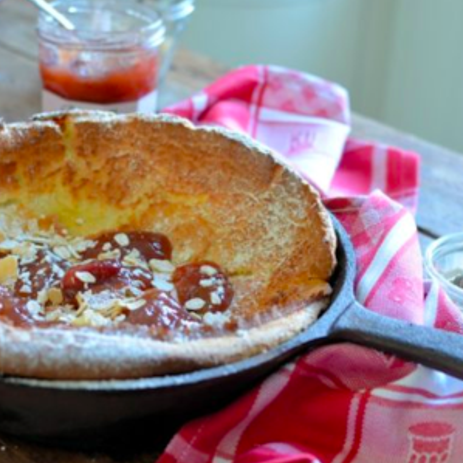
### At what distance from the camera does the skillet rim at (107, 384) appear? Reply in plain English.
Depth: 65.1 cm.

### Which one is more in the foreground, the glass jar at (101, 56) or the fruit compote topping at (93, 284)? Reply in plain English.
Pretty sure it's the fruit compote topping.

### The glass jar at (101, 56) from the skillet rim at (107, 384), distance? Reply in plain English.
I'd say 34.0 cm.

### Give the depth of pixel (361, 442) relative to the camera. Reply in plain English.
That's 69.0 cm.

